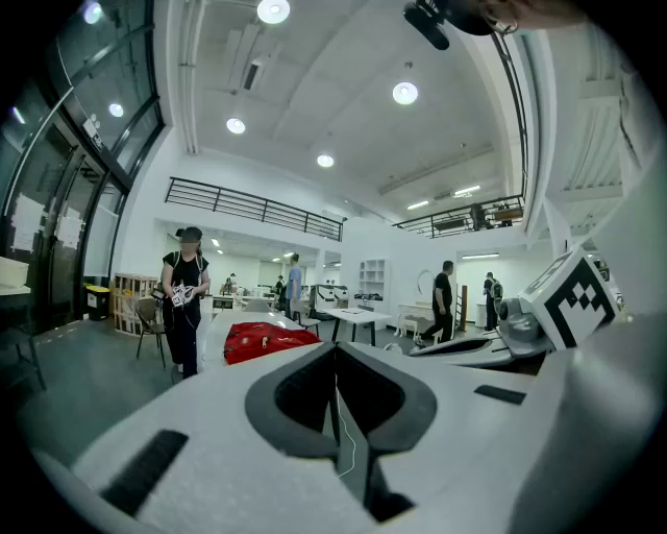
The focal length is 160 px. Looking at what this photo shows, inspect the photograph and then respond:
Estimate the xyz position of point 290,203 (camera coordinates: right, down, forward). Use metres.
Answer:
(-1.458, -2.094, 4.922)

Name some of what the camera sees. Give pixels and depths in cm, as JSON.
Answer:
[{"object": "bag", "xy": [266, 338], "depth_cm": 57.3}]

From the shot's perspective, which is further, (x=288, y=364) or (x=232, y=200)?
(x=232, y=200)

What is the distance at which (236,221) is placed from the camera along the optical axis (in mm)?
3957

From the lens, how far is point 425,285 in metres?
3.220

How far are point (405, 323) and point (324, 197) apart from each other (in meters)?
5.061

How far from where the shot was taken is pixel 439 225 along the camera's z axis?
4.628 metres

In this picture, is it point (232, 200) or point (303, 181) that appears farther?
point (303, 181)

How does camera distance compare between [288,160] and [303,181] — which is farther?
[303,181]

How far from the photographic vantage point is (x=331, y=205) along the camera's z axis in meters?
5.924

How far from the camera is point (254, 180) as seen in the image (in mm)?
4305

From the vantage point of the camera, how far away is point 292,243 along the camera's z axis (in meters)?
4.851

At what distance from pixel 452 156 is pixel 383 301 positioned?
5.122 meters

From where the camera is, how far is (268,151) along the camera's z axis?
13.199ft

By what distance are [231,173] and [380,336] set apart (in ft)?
19.876

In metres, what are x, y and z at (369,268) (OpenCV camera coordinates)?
(0.993, 0.046, 4.377)

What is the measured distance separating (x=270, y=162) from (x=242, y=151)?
95.4cm

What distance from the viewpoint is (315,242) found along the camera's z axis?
525.4 centimetres
